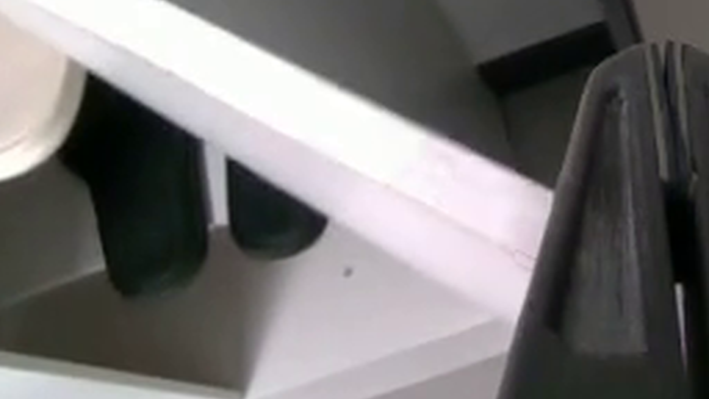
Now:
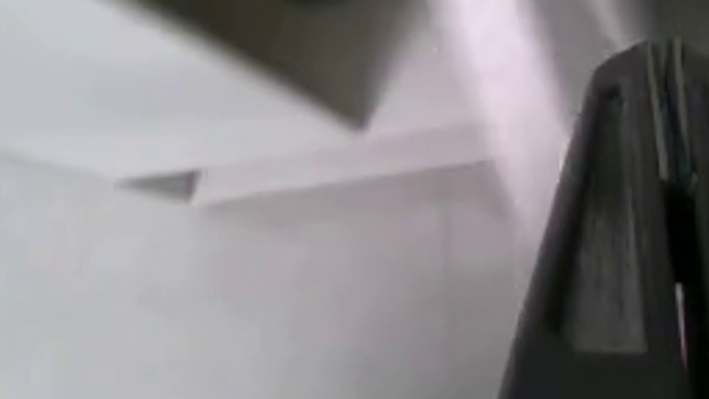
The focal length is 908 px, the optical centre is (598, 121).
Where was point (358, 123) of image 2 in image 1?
[239, 391]
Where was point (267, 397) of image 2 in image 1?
out of view
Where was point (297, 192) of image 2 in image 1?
out of view
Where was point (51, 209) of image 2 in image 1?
out of view
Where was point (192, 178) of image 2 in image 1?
out of view
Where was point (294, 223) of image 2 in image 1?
out of view
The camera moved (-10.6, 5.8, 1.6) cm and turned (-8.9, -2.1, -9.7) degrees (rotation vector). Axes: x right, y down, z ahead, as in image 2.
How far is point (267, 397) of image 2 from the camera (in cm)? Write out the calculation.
In image 1: out of view, so can't triangulate
Estimated depth ~ 99.1 cm
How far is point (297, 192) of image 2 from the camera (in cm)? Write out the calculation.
In image 1: out of view, so can't triangulate
Estimated depth ~ 103.2 cm
